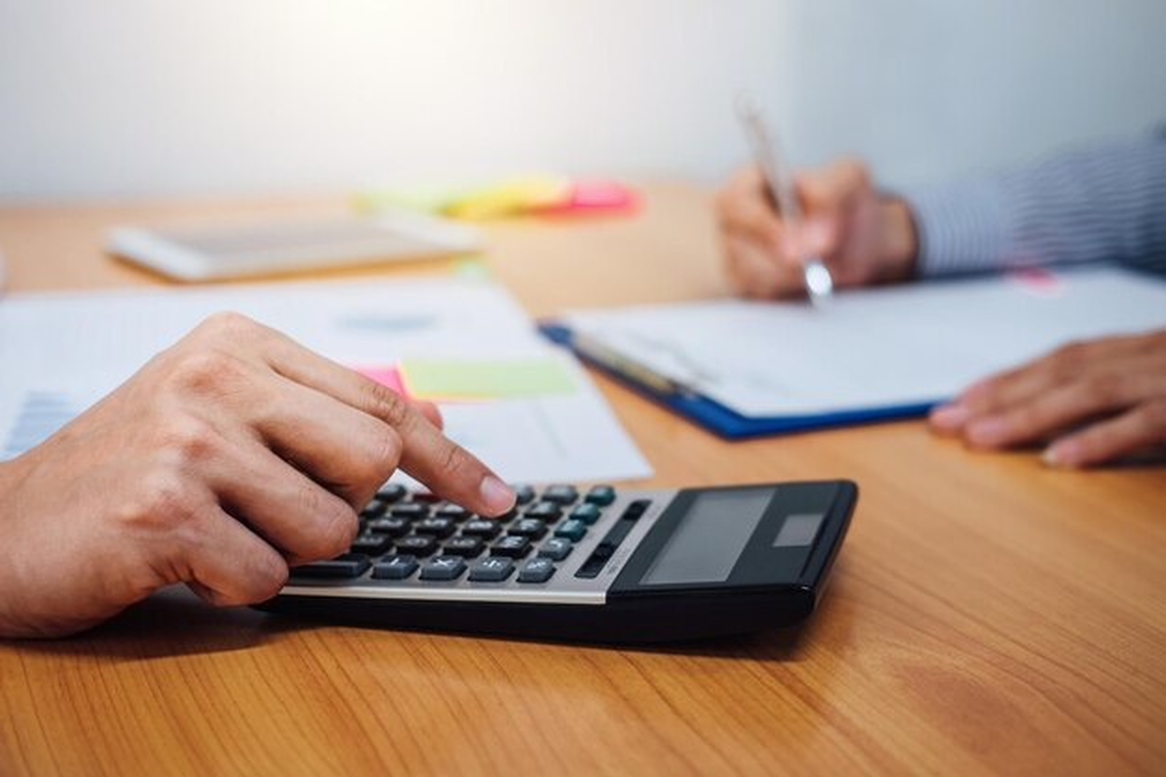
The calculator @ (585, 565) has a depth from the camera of 723 mm.
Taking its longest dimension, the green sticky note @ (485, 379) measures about 74 mm.
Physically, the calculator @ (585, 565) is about 192 mm in length.
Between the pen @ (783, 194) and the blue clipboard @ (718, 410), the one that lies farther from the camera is the pen.
